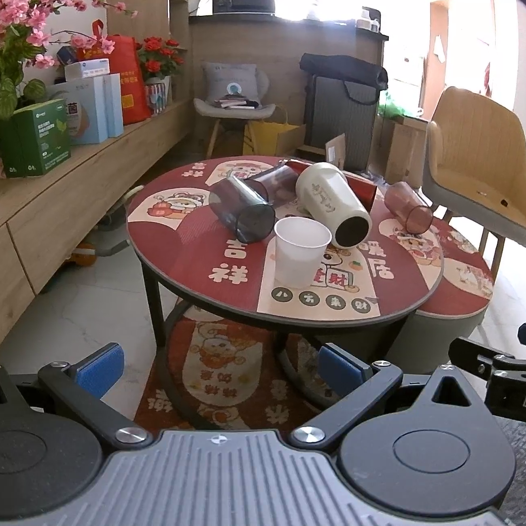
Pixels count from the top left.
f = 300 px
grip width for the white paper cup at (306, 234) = 0.054 meters
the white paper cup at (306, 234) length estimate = 0.086 meters
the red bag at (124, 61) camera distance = 0.960 meters
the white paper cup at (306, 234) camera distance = 0.355 meters
